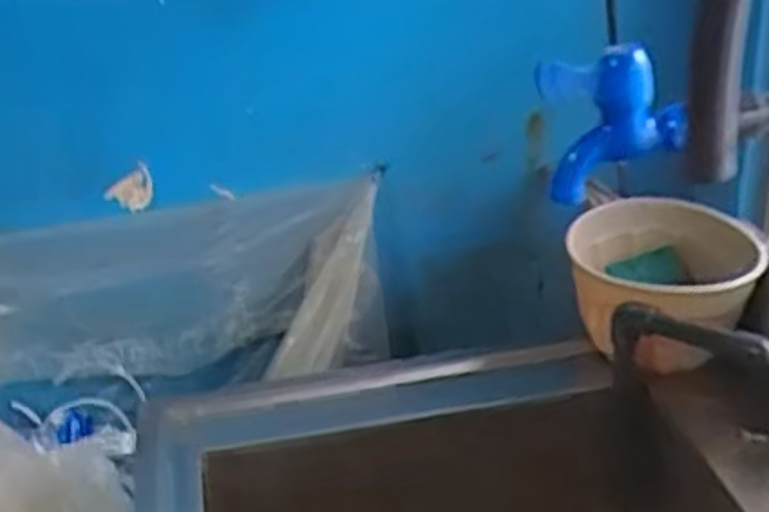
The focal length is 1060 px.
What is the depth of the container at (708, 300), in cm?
103.9
